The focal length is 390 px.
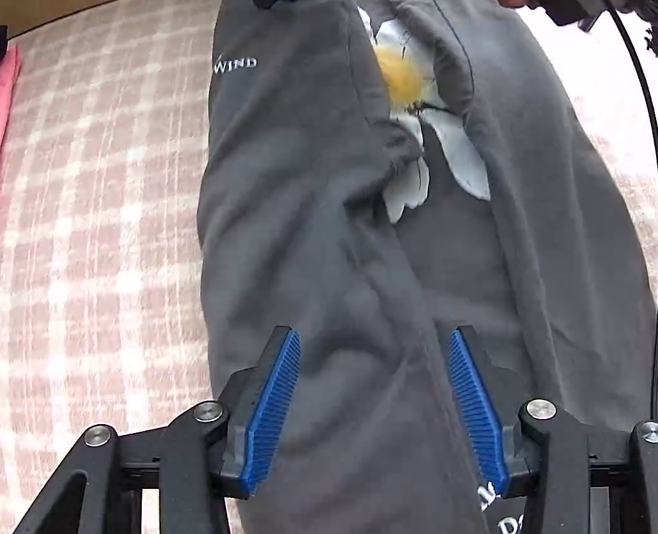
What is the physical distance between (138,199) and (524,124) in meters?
0.209

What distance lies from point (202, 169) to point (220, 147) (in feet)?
0.046

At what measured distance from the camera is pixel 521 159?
0.184 meters

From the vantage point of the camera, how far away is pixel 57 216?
0.531 ft

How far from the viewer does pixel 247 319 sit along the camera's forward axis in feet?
0.492

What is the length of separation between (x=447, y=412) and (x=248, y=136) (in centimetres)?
15.1

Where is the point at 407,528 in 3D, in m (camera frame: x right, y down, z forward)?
(0.026, 0.100, 0.122)

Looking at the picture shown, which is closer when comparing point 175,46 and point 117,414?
point 117,414

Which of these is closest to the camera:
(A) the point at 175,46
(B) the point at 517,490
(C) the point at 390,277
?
(B) the point at 517,490

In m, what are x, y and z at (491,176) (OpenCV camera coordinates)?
(0.080, -0.044, 0.178)

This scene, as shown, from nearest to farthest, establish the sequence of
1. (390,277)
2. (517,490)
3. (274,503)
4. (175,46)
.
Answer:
1. (517,490)
2. (274,503)
3. (390,277)
4. (175,46)

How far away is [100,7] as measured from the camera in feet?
0.735

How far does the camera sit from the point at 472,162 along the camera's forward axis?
7.14 inches

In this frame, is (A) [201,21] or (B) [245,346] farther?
(A) [201,21]

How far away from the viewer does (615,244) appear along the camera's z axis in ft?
0.554

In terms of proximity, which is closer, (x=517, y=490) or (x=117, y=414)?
(x=517, y=490)

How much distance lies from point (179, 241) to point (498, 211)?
0.145 m

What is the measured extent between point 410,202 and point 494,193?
0.145 feet

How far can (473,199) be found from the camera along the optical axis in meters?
0.173

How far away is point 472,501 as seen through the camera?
0.125 m

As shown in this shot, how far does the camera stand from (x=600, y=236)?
17.0 centimetres

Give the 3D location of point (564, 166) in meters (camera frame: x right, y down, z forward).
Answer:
(0.131, -0.054, 0.184)

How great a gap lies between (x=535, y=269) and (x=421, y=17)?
18.6 cm
